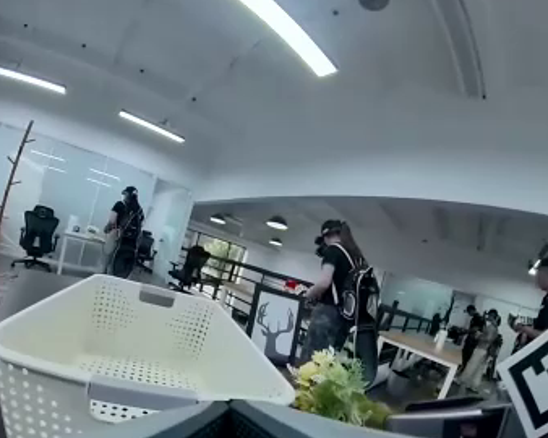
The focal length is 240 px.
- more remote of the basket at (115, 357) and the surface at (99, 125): The surface at (99, 125)
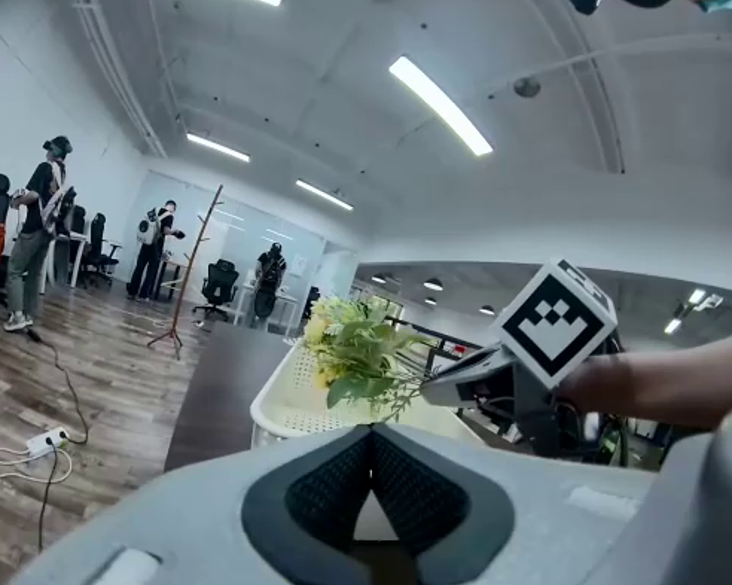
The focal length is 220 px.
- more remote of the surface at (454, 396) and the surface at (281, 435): The surface at (454, 396)
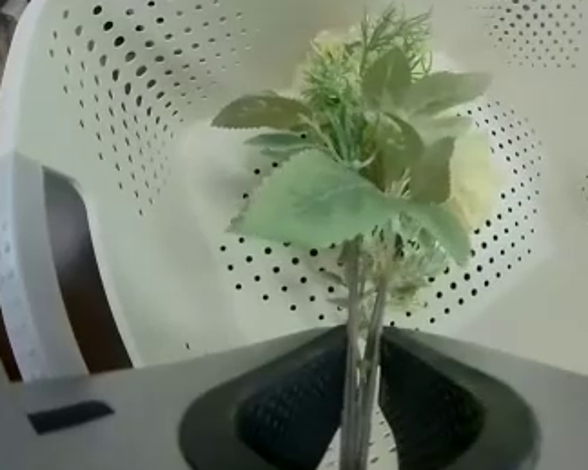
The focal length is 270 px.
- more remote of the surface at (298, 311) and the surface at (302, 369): The surface at (298, 311)
